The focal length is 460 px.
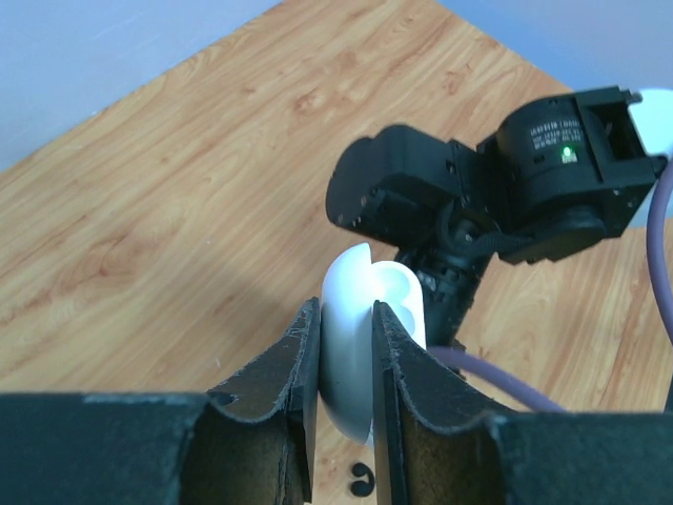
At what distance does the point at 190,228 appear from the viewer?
0.476 meters

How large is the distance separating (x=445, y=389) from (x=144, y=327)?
395 mm

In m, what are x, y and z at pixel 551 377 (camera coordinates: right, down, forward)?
(0.232, 0.134, 0.478)

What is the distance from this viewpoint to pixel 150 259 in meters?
0.452

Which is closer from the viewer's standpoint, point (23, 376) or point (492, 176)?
point (492, 176)

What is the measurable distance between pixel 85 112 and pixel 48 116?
4.2 centimetres

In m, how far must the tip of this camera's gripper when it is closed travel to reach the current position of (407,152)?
0.120

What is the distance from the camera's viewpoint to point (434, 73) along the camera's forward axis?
26.67 inches

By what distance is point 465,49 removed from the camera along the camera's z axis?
28.37 inches

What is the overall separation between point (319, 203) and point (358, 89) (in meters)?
0.201

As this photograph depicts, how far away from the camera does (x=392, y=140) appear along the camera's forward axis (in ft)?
0.798

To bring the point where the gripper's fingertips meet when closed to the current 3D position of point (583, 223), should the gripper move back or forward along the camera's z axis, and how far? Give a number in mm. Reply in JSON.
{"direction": "forward", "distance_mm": 78}

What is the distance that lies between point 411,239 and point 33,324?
13.52 inches

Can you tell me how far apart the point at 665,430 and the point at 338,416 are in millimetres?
108

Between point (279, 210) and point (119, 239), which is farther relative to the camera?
point (279, 210)

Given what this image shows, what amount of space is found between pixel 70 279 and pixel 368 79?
450 mm

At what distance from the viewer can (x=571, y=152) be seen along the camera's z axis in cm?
23.3

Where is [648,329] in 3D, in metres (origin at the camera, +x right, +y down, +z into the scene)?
(0.379, 0.094, 0.534)

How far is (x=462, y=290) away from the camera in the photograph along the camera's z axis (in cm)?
29.3

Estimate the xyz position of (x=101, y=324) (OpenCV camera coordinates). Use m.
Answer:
(-0.211, 0.065, 0.414)

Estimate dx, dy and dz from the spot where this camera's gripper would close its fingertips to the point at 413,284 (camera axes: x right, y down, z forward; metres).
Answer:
(0.022, -0.008, 0.000)

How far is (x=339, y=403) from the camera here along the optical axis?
13.0 centimetres

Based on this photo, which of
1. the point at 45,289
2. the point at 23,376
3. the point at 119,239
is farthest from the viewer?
the point at 119,239

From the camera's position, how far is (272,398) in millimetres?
74

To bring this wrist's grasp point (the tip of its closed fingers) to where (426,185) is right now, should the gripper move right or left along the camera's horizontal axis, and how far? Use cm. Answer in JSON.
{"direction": "right", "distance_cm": 4.4}

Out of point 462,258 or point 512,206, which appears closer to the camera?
point 512,206

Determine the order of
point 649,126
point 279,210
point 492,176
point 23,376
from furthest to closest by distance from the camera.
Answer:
point 279,210 > point 23,376 > point 492,176 > point 649,126
